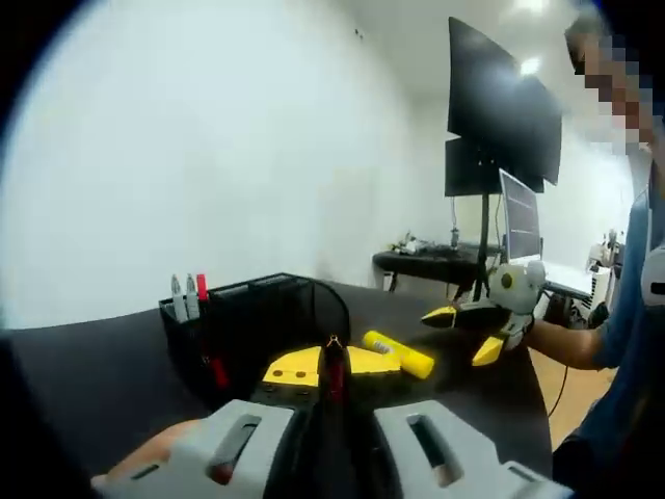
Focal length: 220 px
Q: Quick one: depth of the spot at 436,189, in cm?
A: 203.1
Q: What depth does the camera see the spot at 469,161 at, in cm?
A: 94.2
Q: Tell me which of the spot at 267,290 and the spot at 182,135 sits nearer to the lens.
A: spot at 267,290
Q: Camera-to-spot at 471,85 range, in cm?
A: 33.7
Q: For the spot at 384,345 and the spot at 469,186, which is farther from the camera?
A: spot at 469,186
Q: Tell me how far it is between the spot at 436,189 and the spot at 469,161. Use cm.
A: 114.6
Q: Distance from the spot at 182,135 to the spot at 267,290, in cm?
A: 42.8
